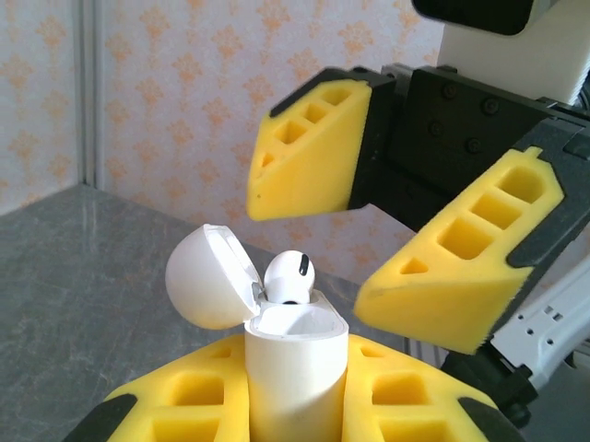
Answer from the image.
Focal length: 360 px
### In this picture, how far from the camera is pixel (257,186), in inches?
5 in

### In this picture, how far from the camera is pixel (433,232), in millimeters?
92 mm

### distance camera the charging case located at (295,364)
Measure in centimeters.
6 cm

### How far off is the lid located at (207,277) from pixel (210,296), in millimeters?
3 mm

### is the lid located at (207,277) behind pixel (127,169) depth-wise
no

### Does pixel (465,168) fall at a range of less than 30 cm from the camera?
yes

